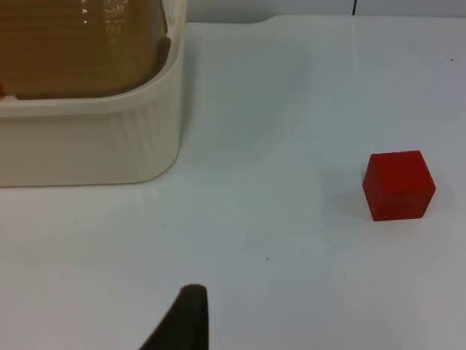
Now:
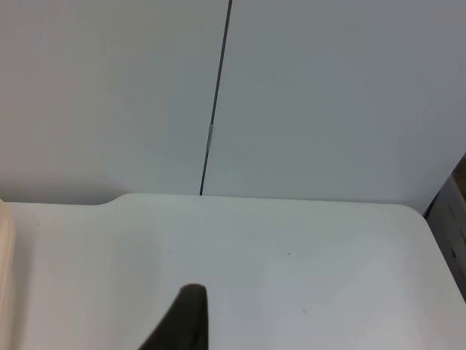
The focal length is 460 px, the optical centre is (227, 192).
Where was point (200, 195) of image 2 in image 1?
[353, 15]
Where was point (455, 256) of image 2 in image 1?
out of view
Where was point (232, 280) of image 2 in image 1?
[388, 79]
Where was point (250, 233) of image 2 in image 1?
[407, 45]
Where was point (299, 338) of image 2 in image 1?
[463, 124]
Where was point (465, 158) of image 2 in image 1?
out of view
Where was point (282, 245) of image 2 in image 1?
[444, 54]
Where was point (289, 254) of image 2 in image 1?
[452, 61]
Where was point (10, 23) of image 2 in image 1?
out of view
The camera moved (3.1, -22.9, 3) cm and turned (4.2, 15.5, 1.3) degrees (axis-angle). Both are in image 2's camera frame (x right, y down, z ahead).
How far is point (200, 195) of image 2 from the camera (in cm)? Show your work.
Match in image 1: (353, 15)
Lens distortion: small
With the camera's turn undone = (353, 15) rotated by (-4.2, -15.5, -1.3) degrees = (221, 57)
Parallax in y = 57 − 195 = -138 px
Pixels from centre = 57 − 192 = -135 px
Depth = (focal length × move down − pixels from centre × move ahead) / parallax = (460 × (-22.9) − (-135) × 3) / (-138) = (-10534 − (-405)) / (-138) = -10129 / (-138) = 73.4 cm
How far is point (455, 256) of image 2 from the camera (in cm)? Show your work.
Match in image 1: out of view, so can't triangulate
Depth by eye ≈ 79.6 cm
